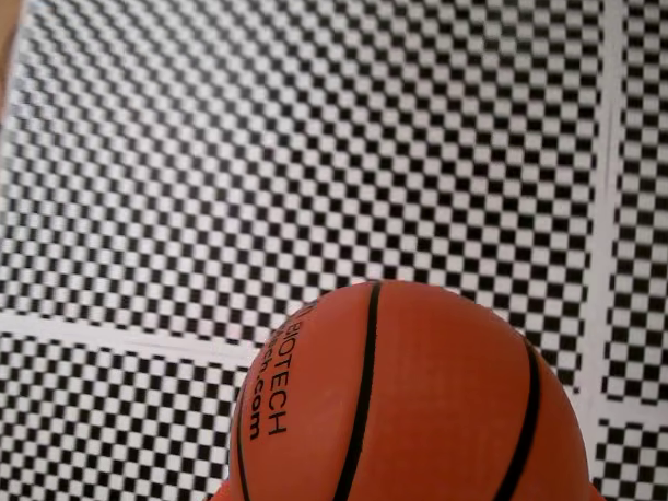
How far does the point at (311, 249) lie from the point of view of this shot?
Around 0.173 m
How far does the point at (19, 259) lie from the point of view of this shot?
Around 0.187 m
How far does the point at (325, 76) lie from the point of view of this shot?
Around 0.177 m
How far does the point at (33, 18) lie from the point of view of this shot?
Around 0.193 m
